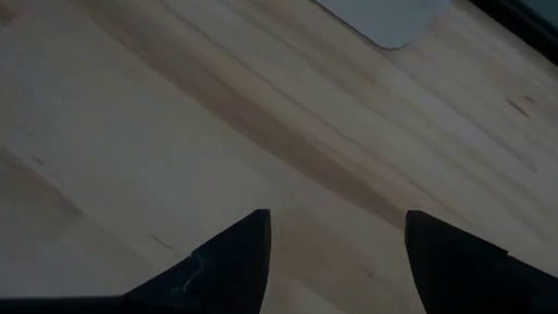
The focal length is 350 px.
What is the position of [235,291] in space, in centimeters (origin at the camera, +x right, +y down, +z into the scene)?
(-0.9, 2.7, 7.1)

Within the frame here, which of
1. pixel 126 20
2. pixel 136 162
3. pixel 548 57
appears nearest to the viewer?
pixel 136 162

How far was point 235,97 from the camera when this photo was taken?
0.948 feet

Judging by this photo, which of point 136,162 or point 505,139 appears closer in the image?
point 136,162

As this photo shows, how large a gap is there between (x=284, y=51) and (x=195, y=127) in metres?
0.10

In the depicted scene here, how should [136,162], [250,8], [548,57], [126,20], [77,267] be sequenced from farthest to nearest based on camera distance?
[548,57], [250,8], [126,20], [136,162], [77,267]

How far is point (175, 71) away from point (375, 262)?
0.708 ft

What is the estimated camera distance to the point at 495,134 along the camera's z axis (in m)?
0.32

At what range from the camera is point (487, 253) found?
0.234ft

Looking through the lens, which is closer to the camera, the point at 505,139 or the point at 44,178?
the point at 44,178

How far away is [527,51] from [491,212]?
0.19 meters

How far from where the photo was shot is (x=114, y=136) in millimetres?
265

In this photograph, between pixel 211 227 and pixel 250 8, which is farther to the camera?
pixel 250 8

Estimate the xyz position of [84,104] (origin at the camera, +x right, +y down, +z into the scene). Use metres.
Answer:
(-0.141, -0.038, 0.269)

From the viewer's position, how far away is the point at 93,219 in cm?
24.5

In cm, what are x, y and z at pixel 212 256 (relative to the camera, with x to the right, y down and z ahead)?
(-1.3, 2.0, 7.3)

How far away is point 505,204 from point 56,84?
376mm

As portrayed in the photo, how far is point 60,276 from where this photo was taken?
232 mm

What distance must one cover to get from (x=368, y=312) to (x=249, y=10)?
10.53 inches

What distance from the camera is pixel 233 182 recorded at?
0.27m

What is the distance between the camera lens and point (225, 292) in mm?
65

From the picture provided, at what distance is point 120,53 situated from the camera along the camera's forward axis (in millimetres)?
285

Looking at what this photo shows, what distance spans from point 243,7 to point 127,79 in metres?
0.12
